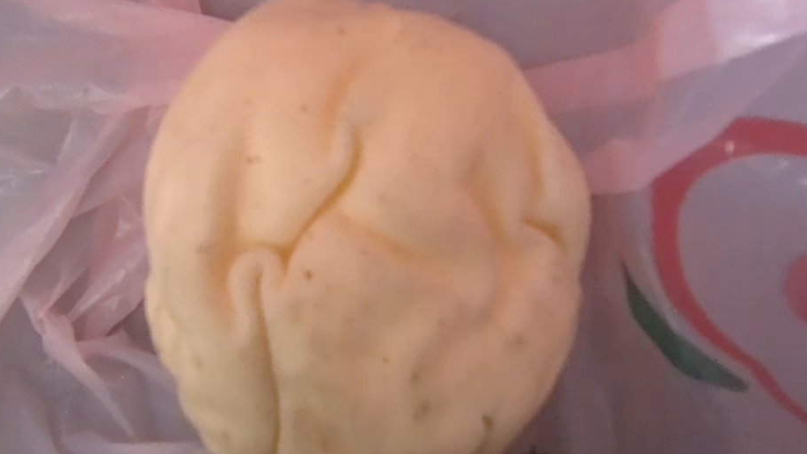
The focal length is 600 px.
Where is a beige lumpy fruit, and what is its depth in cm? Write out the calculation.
Position in the image: (368, 190)
Opposite edges: (178, 389), (579, 168)
Span in the image = sqrt((579 - 178)^2 + (389 - 168)^2) = 458 px
Real span ≈ 6.4 cm
Depth = focal length * real span / span in the image = 600 * 6.4 / 458 = 8.4 cm
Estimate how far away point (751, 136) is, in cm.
11.1
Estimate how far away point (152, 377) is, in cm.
12.9
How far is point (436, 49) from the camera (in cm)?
8.7
